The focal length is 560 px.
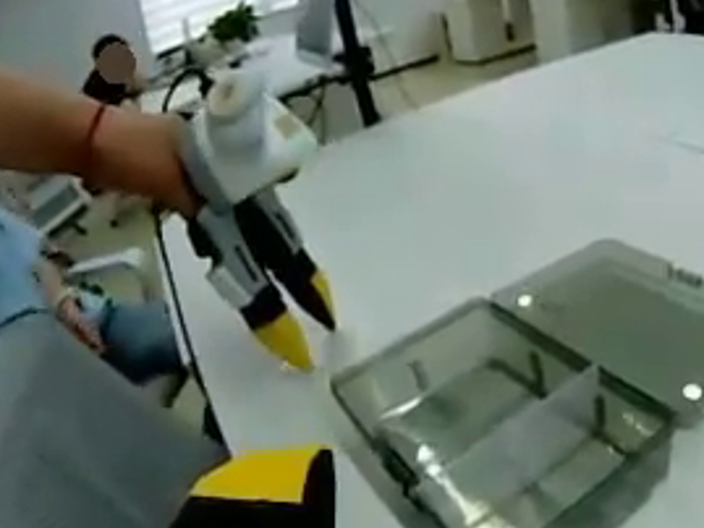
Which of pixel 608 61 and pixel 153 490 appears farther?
pixel 608 61

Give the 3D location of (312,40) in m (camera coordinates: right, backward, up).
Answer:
(-0.099, -1.050, 0.436)

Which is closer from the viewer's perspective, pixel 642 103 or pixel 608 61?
pixel 642 103

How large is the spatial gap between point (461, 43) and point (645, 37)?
390.7 cm

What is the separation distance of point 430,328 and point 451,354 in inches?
1.02

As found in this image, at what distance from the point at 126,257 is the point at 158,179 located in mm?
1052

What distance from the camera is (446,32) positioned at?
519.3cm

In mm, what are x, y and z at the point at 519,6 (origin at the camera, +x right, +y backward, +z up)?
(1439, -4554, 2394)

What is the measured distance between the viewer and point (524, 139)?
701 millimetres

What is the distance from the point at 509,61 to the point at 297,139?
15.316ft

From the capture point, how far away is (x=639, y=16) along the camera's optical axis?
366.3 cm

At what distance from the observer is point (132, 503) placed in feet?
0.92

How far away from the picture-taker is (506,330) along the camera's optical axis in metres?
0.34

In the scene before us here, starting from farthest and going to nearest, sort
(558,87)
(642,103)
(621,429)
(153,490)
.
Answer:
(558,87) → (642,103) → (153,490) → (621,429)

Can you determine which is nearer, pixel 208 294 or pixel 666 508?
pixel 666 508

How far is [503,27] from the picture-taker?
4.62 m

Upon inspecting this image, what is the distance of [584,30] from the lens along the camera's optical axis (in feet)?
11.67

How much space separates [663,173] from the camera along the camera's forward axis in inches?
20.01

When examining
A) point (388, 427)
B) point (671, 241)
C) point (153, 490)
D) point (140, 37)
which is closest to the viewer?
point (153, 490)

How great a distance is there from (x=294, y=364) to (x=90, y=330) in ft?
2.72

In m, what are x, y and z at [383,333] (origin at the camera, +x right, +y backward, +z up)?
(0.023, -0.431, -0.054)

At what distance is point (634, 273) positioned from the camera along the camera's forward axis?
349 millimetres

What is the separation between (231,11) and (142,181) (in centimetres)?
323.6
